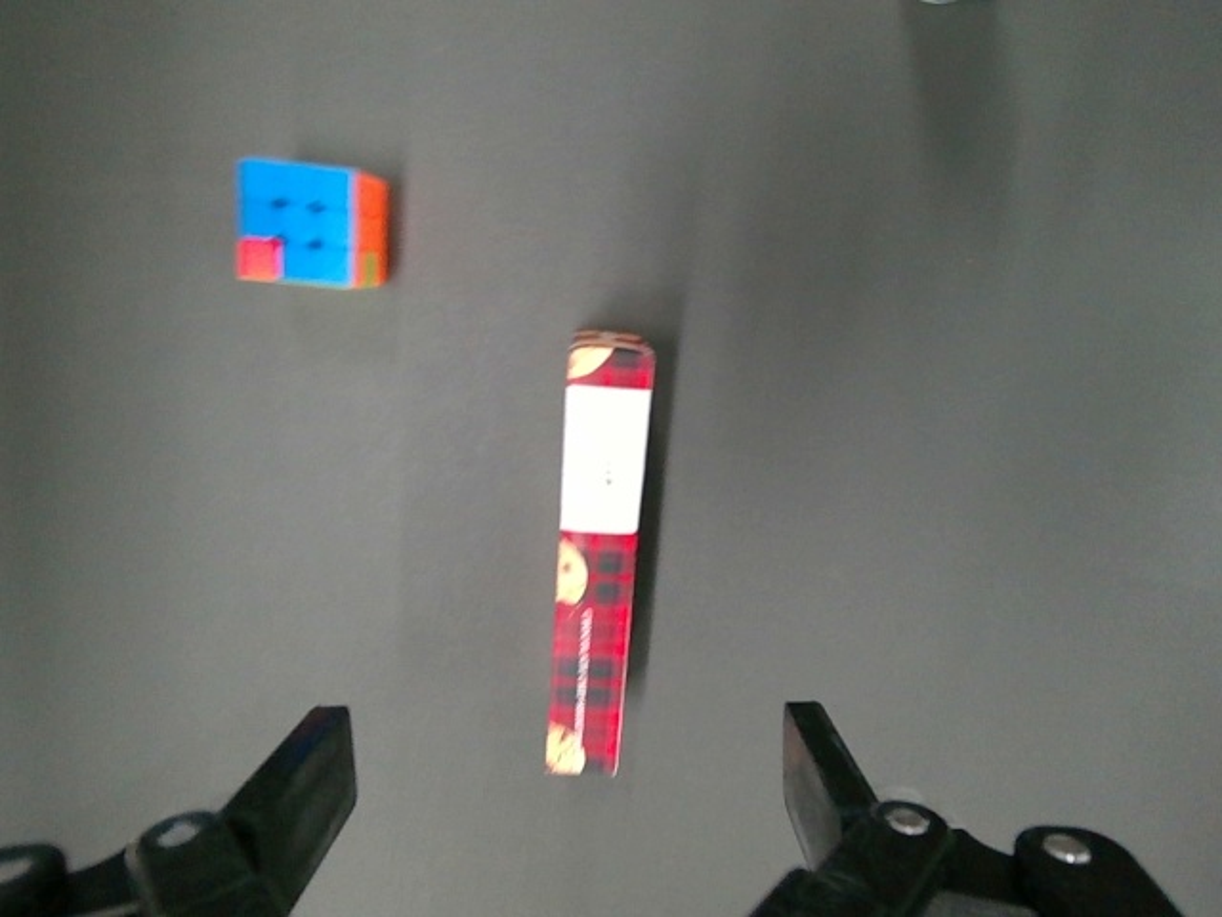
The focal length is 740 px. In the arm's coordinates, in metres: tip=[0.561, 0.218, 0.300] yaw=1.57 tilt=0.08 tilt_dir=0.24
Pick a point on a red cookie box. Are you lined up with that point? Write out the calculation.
Red cookie box: pixel (604, 553)
Going straight down, the gripper lands at: (581, 473)
Gap right in the picture ≈ 0.011 m
Gap up in the picture ≈ -0.042 m
Picture right, in the arm's axes = (cos(yaw), sin(yaw)) = (cos(1.57), sin(1.57)) = (0.001, 1.000)
Picture up, in the arm's axes = (-sin(yaw), cos(yaw)) = (-1.000, 0.001)
Move = gap right × picture right + gap up × picture up = 0.011 × (0.001, 1.000) + (-0.042) × (-1.000, 0.001) = (0.042, 0.011) m
Goal = tip + move = (0.561, 0.218) + (0.042, 0.011) = (0.603, 0.229) m
Distance to move = √(0.042² + 0.011²) = 0.043 m
Lined up (within 0.02 m)? 0.043 ≥ 0.02, so no
